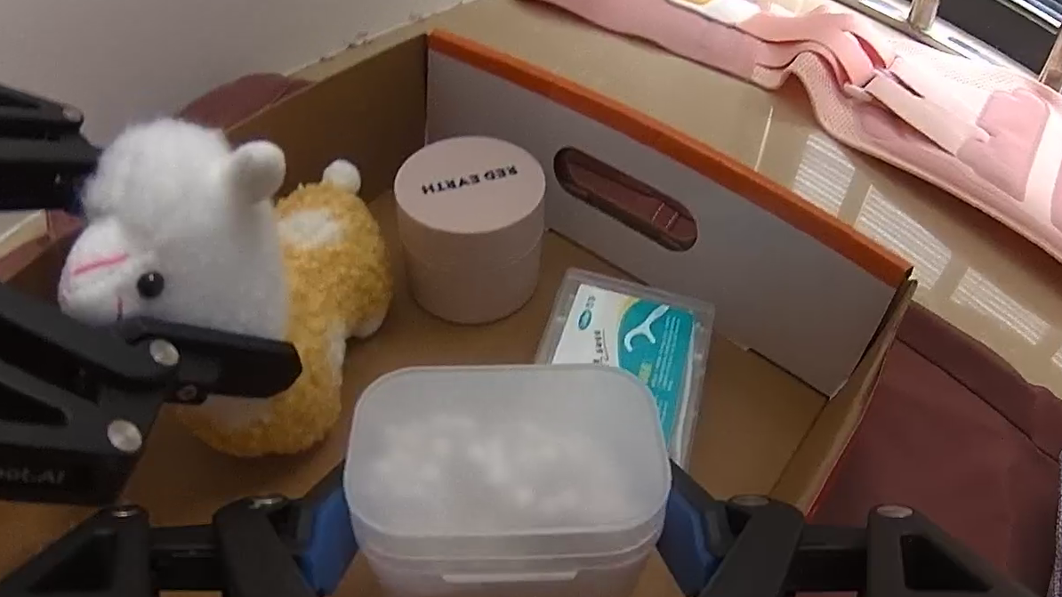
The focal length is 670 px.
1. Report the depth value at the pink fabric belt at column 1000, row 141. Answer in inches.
13.8 in
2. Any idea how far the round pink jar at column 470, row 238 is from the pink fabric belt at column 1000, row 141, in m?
0.383 m
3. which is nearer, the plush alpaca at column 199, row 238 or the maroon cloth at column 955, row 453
The plush alpaca
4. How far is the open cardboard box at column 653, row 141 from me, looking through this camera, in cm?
22.6 cm
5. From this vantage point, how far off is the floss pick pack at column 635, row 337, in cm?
21.8 cm
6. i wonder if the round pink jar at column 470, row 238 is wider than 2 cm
Yes
